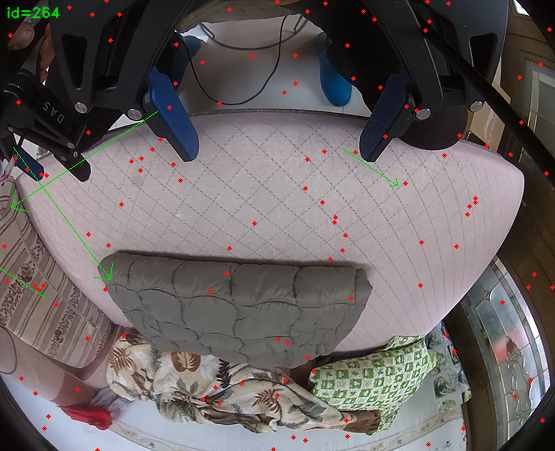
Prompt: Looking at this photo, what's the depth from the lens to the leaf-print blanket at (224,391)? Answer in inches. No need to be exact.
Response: 22 in

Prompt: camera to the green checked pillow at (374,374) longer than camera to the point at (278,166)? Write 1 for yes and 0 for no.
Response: 1

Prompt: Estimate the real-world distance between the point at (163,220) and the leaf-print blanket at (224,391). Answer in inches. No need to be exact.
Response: 26 in

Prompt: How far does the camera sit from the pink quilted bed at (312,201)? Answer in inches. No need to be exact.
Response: 11 in

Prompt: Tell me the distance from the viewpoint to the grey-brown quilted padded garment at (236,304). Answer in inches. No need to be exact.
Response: 12 in

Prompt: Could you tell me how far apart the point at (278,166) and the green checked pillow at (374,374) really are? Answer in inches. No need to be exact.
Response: 29 in

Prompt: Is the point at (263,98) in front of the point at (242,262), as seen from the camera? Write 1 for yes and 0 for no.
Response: 0

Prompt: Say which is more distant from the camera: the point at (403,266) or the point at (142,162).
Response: the point at (403,266)

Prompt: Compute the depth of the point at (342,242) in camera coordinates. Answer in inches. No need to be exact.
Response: 13 in

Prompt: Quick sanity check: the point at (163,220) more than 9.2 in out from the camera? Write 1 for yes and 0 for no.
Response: 1

